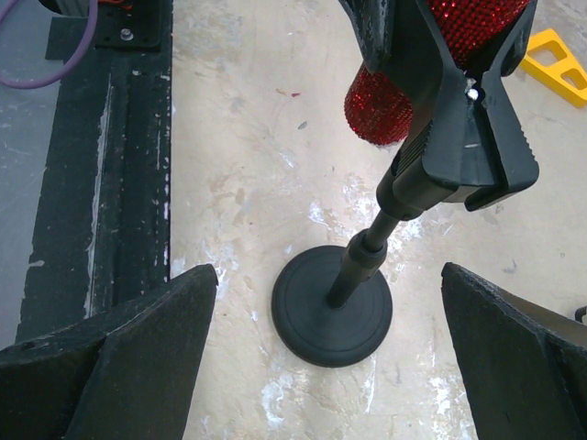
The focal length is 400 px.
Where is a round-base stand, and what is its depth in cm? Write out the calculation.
Pixel: (330, 335)
Opposite edges: (279, 274), (381, 342)
Apparent size = sqrt((381 - 279)^2 + (342 - 274)^2) = 123 px
True size: about 10.8 cm
Distance from the camera = focal length * true size / apparent size = 400 * 10.8 / 123 = 35.1 cm
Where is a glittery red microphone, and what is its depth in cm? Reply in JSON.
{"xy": [470, 20], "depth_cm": 12.9}
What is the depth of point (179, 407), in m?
0.113
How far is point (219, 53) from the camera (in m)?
0.474
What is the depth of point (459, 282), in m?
0.127
